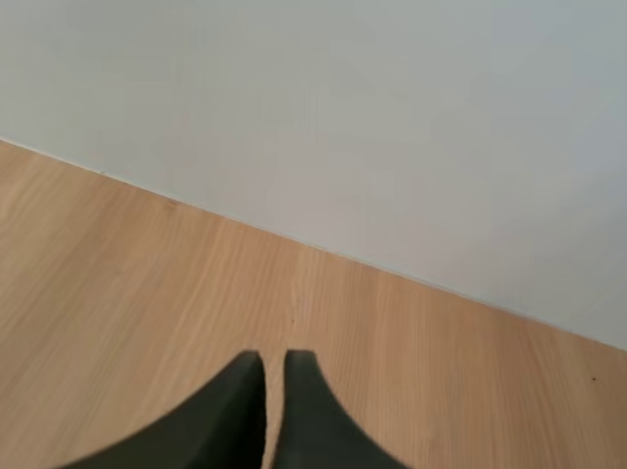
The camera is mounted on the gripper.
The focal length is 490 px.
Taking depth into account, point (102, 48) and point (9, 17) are 72 mm apart.
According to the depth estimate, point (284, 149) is 424 mm from the camera.
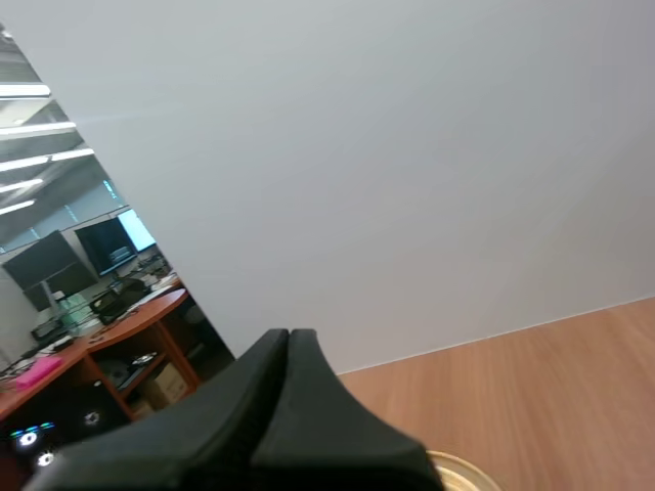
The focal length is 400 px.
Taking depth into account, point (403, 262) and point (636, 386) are 265 mm apart.
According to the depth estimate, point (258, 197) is 525 mm from the camera.
